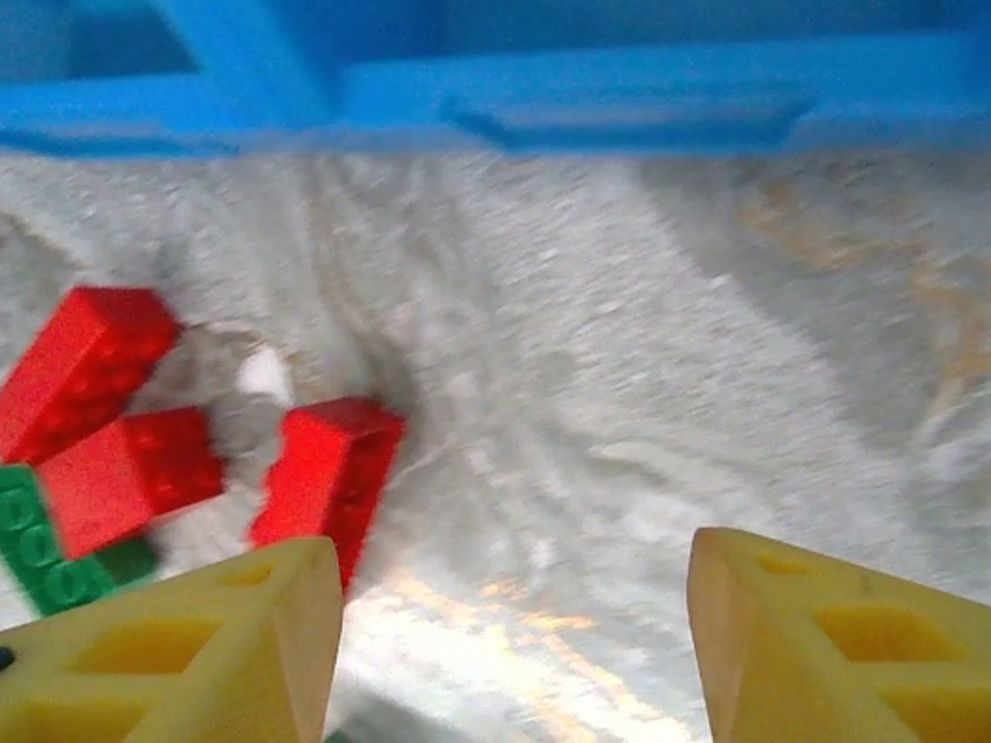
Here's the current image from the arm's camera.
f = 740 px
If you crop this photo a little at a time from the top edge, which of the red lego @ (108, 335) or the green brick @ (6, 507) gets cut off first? The red lego.
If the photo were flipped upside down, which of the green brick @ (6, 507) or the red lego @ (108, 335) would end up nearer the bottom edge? The red lego.
